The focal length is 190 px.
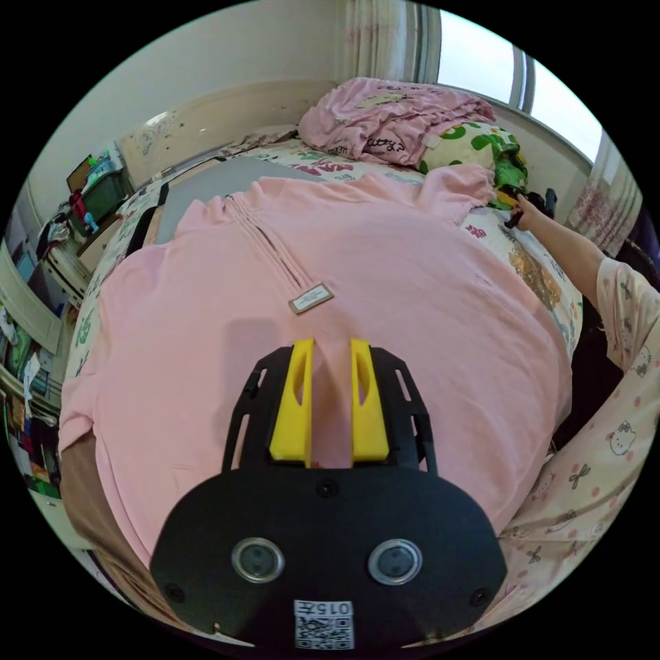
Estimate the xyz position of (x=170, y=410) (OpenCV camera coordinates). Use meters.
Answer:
(-0.241, 0.109, 0.214)

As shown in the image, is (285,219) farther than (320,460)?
Yes

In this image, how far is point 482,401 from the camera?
22.0 cm

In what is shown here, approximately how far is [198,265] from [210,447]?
36.7 centimetres

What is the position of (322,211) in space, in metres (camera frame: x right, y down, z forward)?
(-0.024, -0.308, 0.414)

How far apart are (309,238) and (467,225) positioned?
0.55m

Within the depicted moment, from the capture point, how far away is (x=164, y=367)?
244 mm

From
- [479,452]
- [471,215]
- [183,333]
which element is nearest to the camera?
[479,452]

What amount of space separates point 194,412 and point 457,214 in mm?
892

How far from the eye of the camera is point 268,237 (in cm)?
36.5

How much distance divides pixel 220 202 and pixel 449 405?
749 mm

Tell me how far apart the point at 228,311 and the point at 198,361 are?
0.308 ft

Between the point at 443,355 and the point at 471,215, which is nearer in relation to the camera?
the point at 443,355

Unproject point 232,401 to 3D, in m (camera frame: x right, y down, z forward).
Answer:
(-0.130, 0.085, 0.226)

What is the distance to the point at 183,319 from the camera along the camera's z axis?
0.29 m

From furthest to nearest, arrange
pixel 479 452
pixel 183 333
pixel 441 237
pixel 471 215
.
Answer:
pixel 471 215 → pixel 441 237 → pixel 183 333 → pixel 479 452

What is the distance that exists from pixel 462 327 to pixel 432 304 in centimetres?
6.2

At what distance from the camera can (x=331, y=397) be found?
0.727 ft

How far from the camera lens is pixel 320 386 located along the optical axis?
0.748 feet

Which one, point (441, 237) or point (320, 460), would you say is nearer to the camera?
point (320, 460)

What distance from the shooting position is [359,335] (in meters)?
0.26

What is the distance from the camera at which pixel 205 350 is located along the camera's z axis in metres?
0.26

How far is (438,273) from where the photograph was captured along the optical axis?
0.32 m
